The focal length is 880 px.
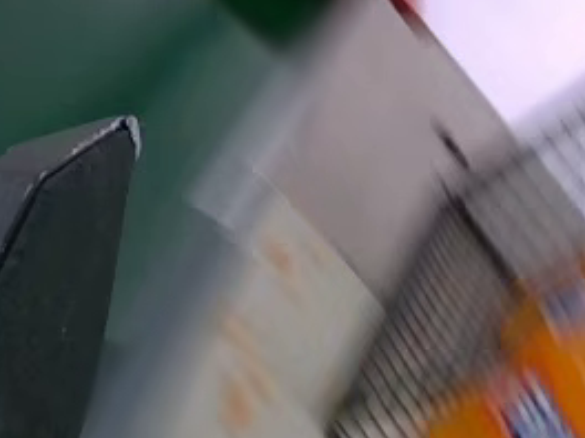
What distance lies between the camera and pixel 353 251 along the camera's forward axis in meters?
0.425

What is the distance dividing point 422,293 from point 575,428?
12.9 cm

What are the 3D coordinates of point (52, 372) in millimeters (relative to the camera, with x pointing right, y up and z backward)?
(-21, -13, -82)

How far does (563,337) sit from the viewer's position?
1.091ft

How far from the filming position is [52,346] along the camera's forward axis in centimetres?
8.2

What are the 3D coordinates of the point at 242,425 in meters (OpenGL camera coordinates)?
(-0.017, -0.070, -0.313)

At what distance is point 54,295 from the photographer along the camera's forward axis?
3.24 inches

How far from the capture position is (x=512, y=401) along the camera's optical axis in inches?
13.25

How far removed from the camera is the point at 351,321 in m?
0.392

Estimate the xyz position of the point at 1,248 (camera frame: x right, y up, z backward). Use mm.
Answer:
(-24, -2, -73)

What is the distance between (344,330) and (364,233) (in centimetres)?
7.1

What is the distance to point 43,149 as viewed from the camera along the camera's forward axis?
3.62 inches

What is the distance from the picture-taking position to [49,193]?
8.2cm

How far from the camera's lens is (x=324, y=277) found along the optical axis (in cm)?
39.7
